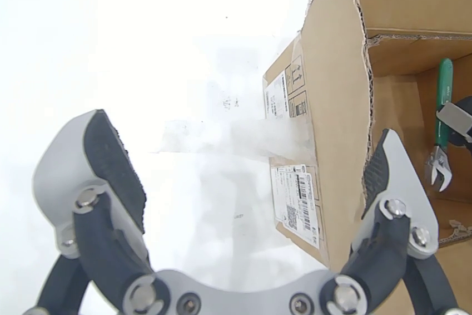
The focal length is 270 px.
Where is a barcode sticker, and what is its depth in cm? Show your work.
Position in the image: (293, 195)
Edges: (290, 166), (298, 236)
Span in pixels = sqrt((298 - 290)^2 + (236 - 166)^2) = 70 px
Physical span ≈ 7.5 cm
Distance from the camera = focal length * physical span / span in pixels = 270 * 7.5 / 70 = 28.9 cm
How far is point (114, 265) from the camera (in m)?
0.068
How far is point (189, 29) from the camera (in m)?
0.405
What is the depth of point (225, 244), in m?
0.375
